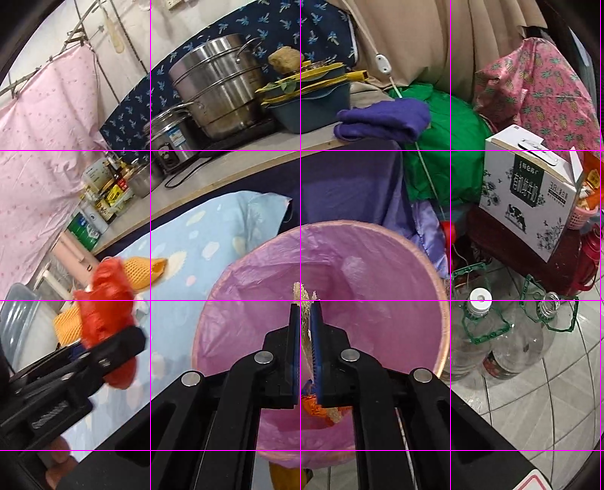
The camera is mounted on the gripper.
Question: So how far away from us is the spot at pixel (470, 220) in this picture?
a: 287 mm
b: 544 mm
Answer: b

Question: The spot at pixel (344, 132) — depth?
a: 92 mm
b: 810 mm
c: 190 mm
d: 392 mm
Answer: d

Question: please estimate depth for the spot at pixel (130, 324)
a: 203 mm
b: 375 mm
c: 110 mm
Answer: c

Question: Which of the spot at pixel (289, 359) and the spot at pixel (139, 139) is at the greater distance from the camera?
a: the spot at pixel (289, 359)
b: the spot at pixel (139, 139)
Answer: b

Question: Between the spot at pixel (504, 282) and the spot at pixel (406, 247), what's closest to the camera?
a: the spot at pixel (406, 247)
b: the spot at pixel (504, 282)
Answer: a

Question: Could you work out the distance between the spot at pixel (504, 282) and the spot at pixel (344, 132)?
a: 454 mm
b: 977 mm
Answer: b

